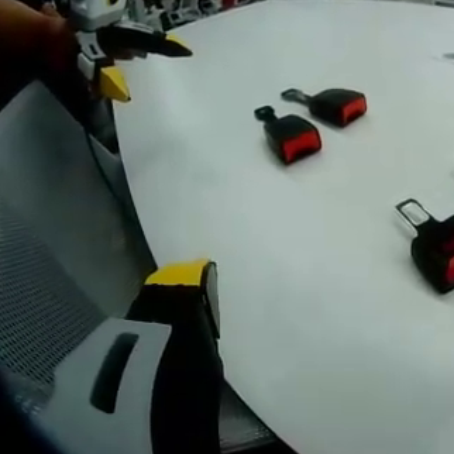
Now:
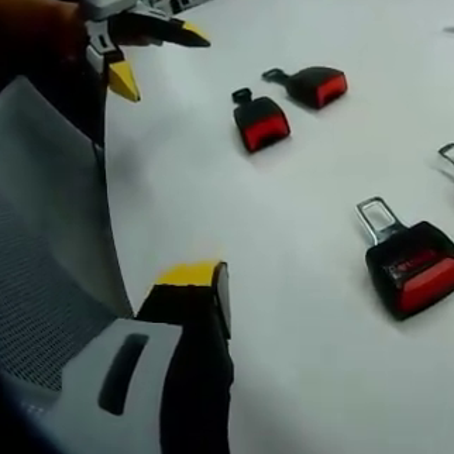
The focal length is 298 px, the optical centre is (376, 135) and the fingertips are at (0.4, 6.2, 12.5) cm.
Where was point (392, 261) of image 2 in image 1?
[436, 245]
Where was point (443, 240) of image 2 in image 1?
out of view
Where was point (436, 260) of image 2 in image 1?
out of view
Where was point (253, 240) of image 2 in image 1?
[301, 239]
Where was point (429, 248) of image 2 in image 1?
out of view
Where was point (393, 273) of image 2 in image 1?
[436, 254]
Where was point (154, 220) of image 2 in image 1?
[194, 226]
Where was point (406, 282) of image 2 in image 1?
[450, 260]
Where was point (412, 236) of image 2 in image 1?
[448, 225]
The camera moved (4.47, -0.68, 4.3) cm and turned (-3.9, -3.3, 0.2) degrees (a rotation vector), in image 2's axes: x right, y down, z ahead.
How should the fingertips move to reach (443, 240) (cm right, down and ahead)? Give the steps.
Same point in image 1: out of view, so can't triangulate
Depth ≈ 15.9 cm
Right of the camera ≈ 3.8 cm
Down from the camera ≈ 5.9 cm
From the fingertips = (right, down, depth) − fingertips = (3.8, 5.9, 15.9) − (0.4, 6.2, 12.5) = (3.4, -0.3, 3.4) cm
Between the fingers? no
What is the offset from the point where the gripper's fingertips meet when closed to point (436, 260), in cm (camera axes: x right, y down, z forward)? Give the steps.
Same point in image 1: out of view, so can't triangulate
Depth ≈ 14.9 cm
Right of the camera ≈ 3.2 cm
Down from the camera ≈ 6.7 cm
From the fingertips = (right, down, depth) − fingertips = (3.2, 6.7, 14.9) − (0.4, 6.2, 12.5) = (2.8, 0.5, 2.4) cm
Between the fingers? no
